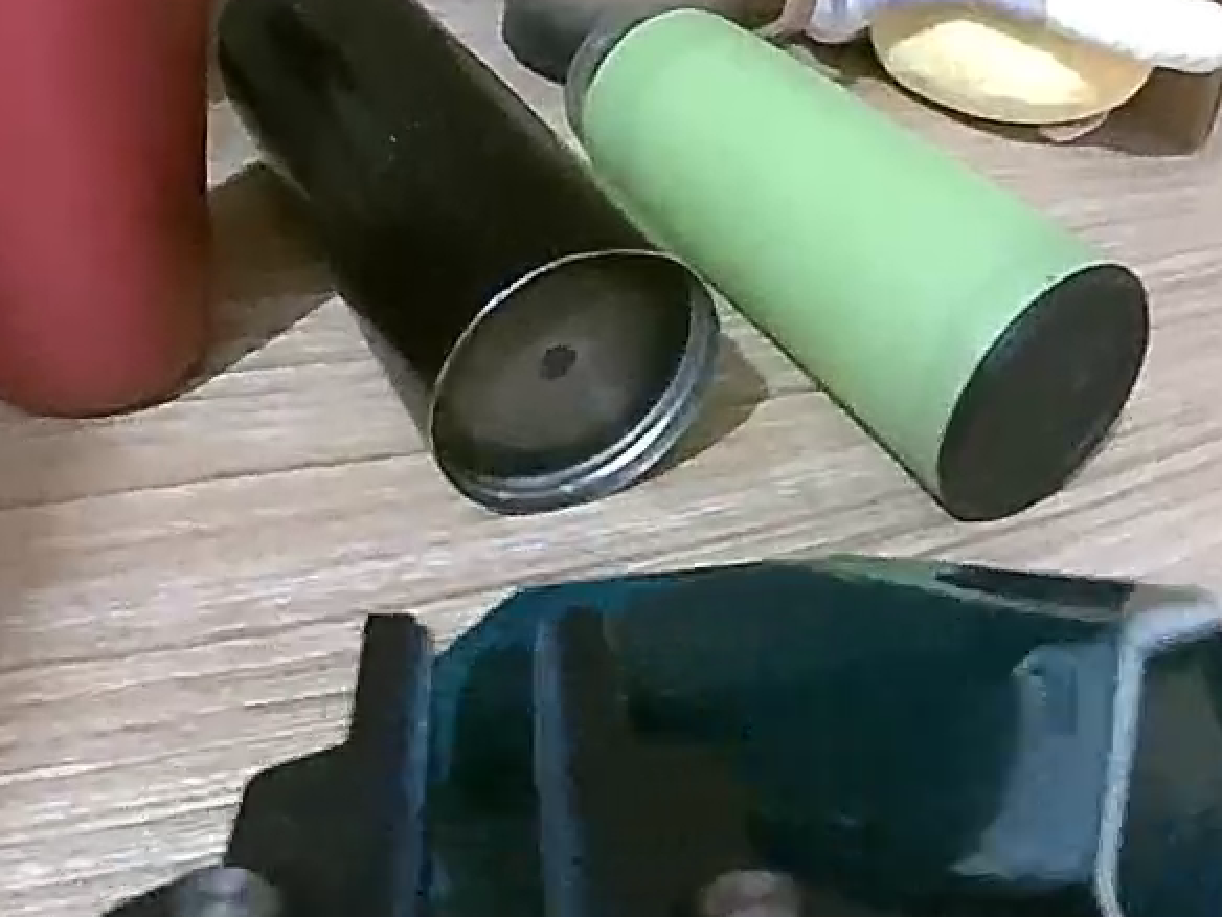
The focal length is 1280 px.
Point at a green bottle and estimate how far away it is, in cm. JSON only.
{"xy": [940, 304], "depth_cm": 24.8}
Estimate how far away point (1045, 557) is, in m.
0.258
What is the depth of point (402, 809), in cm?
9.5
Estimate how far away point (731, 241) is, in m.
0.306
